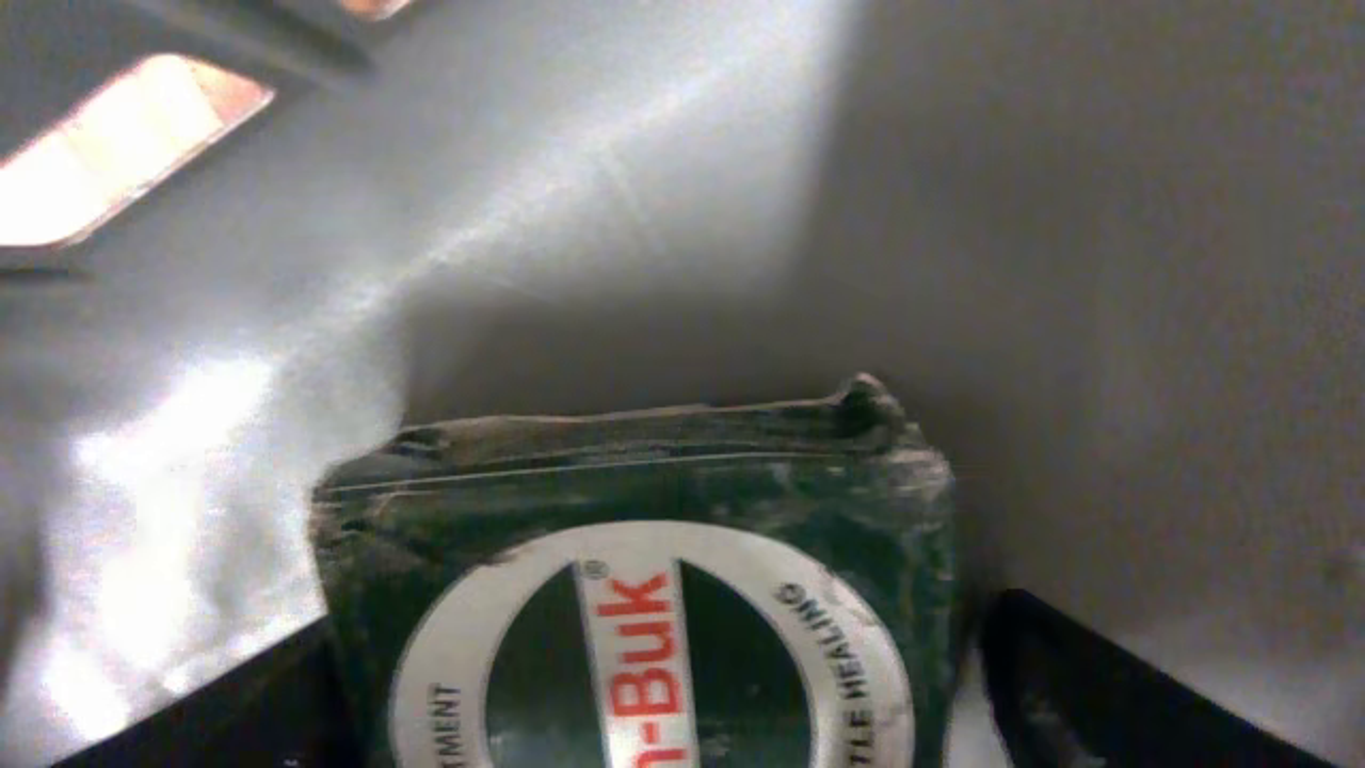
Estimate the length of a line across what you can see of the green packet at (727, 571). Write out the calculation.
Actual size ≈ 6.8 cm
Endpoints: (318, 571), (952, 571)
Size in pixels = 952 - 318 = 634 px
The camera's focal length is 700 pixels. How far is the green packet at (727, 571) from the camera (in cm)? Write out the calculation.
Depth = focal length · actual size / size in pixels = 700 · 6.8 / 634 = 7.5 cm
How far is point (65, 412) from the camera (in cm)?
9.2
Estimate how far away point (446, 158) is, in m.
0.08
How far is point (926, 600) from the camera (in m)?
0.07
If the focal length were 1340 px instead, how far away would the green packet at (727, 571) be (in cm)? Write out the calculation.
Depth = focal length · actual size / size in pixels = 1340 · 6.8 / 634 = 14.4 cm
